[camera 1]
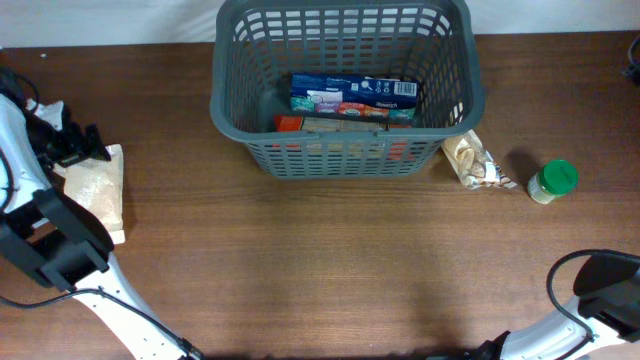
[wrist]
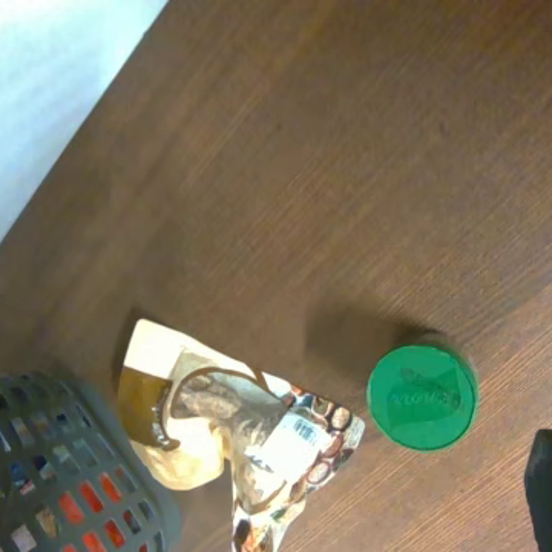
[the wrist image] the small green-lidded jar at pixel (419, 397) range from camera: 306 millimetres
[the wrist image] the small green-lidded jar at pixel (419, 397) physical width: 65 millimetres
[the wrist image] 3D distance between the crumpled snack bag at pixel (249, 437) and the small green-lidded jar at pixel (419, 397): 148 millimetres
